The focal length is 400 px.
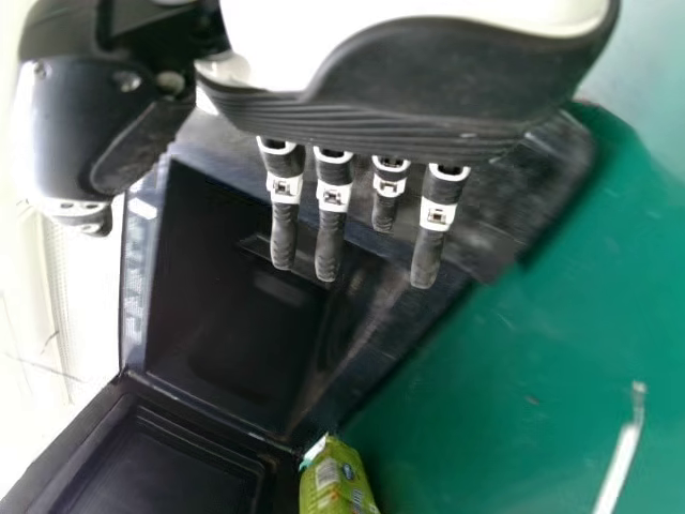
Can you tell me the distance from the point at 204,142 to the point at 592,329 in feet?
0.743

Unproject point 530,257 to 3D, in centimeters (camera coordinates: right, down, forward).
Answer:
(9.7, 0.4, 23.6)

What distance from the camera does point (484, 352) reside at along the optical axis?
0.240 metres

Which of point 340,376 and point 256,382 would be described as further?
point 256,382

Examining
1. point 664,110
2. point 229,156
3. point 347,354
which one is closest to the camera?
point 664,110

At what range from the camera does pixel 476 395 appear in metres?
0.227

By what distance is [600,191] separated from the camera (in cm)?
19.2

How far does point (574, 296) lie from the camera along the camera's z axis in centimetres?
18.3

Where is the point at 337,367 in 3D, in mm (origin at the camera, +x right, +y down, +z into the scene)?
(-33, 109, 365)

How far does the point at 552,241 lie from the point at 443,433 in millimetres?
137

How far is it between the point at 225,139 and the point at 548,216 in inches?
7.34

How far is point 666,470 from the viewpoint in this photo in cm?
9.7

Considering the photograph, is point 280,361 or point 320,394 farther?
point 280,361

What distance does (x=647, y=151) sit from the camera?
16.6 centimetres

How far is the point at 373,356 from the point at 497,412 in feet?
0.488

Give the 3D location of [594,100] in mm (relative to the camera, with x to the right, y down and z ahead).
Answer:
(141, -96, 221)

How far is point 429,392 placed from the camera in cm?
28.4

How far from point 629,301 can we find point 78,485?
45.9cm

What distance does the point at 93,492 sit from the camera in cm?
28.4

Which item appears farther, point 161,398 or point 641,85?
point 161,398

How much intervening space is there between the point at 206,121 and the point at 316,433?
1.167ft

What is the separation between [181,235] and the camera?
12.85 inches

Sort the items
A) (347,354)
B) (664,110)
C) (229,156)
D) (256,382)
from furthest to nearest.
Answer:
(256,382), (347,354), (229,156), (664,110)
